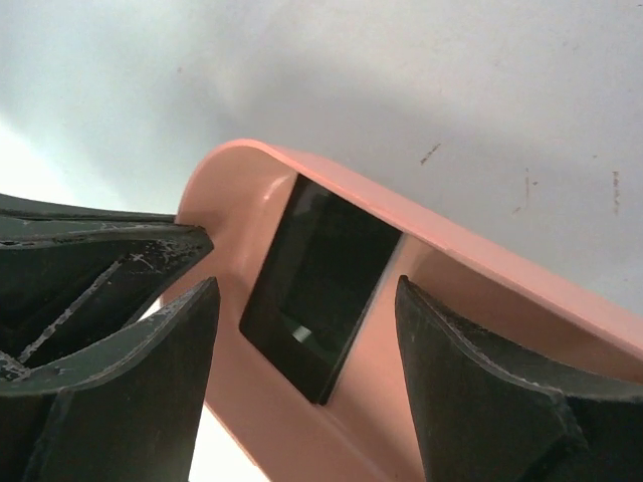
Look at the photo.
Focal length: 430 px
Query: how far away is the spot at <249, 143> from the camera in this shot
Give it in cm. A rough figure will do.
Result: The spot at <249, 143> sits about 15 centimeters away.
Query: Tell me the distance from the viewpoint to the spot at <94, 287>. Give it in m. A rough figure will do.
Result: I'd estimate 0.15 meters.
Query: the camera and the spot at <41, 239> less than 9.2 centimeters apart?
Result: no
